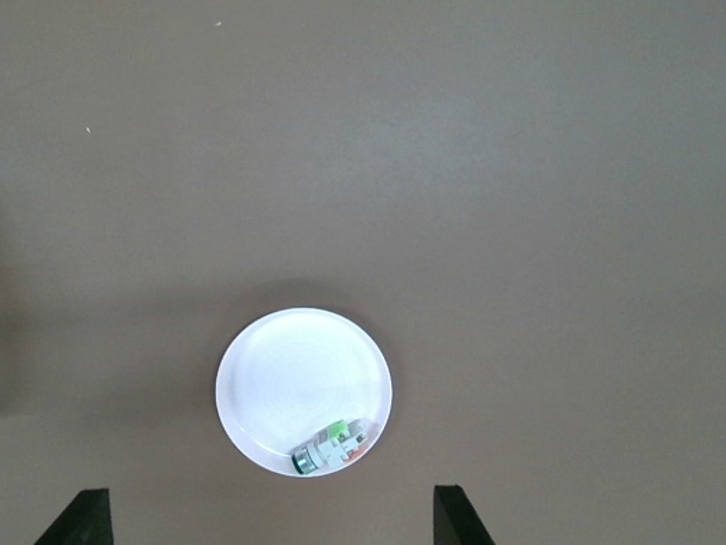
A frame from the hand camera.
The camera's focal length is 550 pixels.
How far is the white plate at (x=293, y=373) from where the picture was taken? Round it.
58 centimeters.

